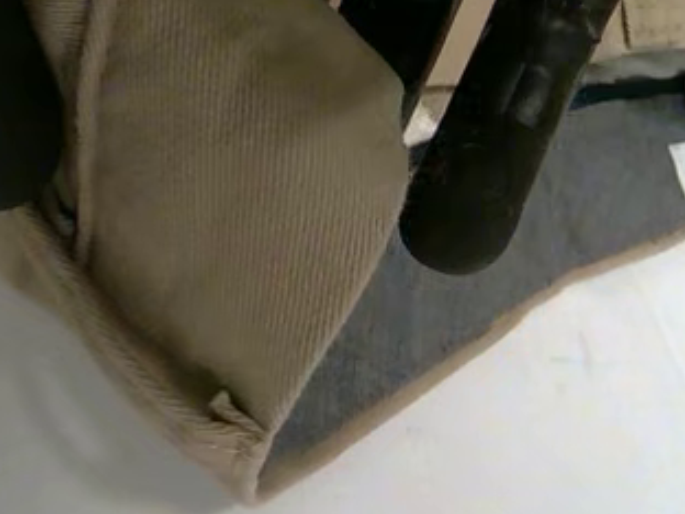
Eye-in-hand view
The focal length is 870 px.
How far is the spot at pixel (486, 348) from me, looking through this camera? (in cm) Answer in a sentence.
In this image, the depth of the spot at pixel (486, 348) is roughly 21.0 centimetres.
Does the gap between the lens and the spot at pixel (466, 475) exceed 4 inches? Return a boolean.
true
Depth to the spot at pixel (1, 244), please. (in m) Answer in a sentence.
In camera coordinates, the spot at pixel (1, 244) has a depth of 0.141 metres.
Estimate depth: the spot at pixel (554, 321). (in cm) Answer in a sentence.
The spot at pixel (554, 321) lies at roughly 22.7 centimetres from the camera.
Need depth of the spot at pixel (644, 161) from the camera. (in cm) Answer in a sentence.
From the viewpoint of this photo, the spot at pixel (644, 161) is 26.9 centimetres away.
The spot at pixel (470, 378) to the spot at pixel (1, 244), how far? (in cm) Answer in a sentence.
The estimated distance from the spot at pixel (1, 244) to the spot at pixel (470, 378) is 11.1 centimetres.
